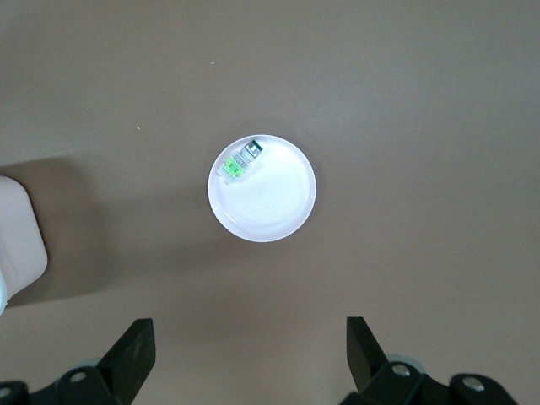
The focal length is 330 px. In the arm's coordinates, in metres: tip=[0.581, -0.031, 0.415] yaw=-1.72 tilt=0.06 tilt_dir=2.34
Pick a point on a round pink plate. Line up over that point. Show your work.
Round pink plate: pixel (274, 203)
Going straight down, the gripper lands at: (272, 199)
Error right in the image ≈ 0.005 m
Error up in the image ≈ -0.007 m
Image right, in the arm's axes = (cos(yaw), sin(yaw)) = (cos(-1.72), sin(-1.72)) = (-0.149, -0.989)
Image up, in the arm's axes = (-sin(yaw), cos(yaw)) = (0.989, -0.149)
Move = error right * image right + error up * image up = 0.005 * (-0.149, -0.989) + (-0.007) * (0.989, -0.149) = (-0.008, -0.004) m
Target = tip + move = (0.581, -0.031) + (-0.008, -0.004) = (0.573, -0.035) m
Distance to move = sqrt((-0.008)^2 + (-0.004)^2) = 0.009 m
Already lined up (within 0.02 m)? 0.009 < 0.02, so yes
